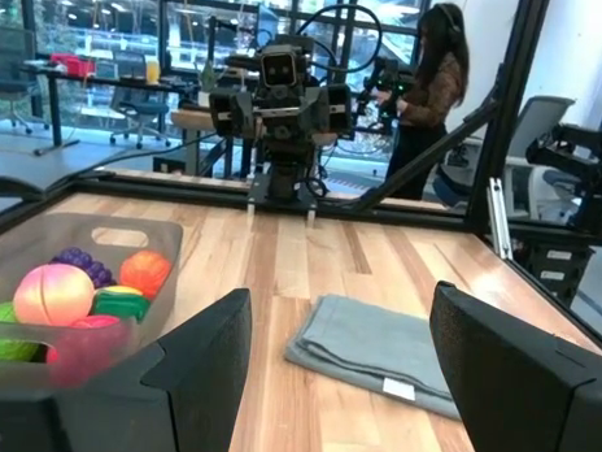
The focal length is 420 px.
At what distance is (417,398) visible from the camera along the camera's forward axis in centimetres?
33.9

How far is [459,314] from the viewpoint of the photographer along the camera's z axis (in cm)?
8.8

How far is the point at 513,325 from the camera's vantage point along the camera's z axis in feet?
0.260

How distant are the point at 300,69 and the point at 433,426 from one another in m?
0.457

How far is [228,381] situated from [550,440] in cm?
5.6

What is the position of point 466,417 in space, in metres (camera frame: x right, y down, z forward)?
(0.035, 0.040, 0.087)

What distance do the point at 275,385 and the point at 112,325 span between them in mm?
143

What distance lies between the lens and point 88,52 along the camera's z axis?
171.95 inches

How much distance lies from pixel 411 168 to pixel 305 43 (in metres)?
0.285

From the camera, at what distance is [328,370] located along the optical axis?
0.359 meters

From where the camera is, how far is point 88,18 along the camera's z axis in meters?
4.276

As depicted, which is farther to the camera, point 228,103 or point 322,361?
point 228,103

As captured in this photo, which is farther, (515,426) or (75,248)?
(75,248)

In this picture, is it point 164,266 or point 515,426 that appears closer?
point 515,426

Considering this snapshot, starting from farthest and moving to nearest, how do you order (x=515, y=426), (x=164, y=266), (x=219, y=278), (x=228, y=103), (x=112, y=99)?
(x=112, y=99) > (x=228, y=103) > (x=219, y=278) > (x=164, y=266) > (x=515, y=426)

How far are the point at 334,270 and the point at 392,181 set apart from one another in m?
0.271

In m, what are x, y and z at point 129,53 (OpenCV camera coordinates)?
(-1.794, -1.792, 4.375)

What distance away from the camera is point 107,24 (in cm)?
429.5

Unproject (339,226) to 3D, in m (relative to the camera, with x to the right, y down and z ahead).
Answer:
(0.066, 0.001, 0.734)

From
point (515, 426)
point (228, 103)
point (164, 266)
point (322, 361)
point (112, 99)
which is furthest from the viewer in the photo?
point (112, 99)

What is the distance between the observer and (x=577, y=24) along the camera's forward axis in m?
3.713

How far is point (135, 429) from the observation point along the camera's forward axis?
4.9 centimetres

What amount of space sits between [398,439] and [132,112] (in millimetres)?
5153
